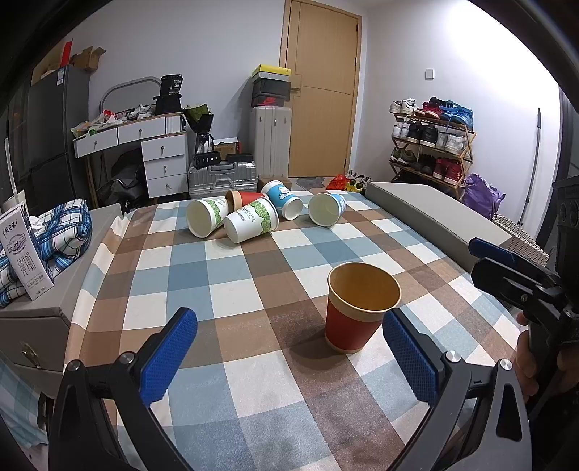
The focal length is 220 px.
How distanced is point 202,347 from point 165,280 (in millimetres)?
132

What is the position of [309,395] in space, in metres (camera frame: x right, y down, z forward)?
(0.018, 0.135, 0.173)

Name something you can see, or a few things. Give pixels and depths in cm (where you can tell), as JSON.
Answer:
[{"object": "grey box", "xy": [434, 214], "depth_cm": 46.2}, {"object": "plaid cloth", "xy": [62, 228]}, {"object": "red paper cup", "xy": [353, 315], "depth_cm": 17.2}, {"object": "checked tablecloth", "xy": [232, 283], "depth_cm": 29.8}, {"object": "milk carton", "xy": [25, 250]}, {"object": "shoe rack", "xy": [439, 147], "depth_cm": 109.1}]

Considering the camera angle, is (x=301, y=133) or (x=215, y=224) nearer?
(x=215, y=224)

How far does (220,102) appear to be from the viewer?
1.580m

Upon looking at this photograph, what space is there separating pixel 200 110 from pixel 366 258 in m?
1.626

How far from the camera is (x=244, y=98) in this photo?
163.5 cm

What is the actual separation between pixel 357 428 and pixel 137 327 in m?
0.260

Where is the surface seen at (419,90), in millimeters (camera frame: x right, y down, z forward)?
(1074, -1302, 1254)

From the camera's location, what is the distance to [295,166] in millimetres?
2187

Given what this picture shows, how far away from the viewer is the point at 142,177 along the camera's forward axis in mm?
1421

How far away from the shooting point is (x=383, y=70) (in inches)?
60.27

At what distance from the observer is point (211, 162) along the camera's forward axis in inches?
50.59

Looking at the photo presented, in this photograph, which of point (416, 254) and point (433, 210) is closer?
point (416, 254)

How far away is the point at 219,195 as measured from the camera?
4.549 ft

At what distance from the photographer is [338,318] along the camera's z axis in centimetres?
18.8

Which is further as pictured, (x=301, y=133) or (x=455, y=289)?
(x=301, y=133)

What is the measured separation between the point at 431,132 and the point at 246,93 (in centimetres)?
154.1
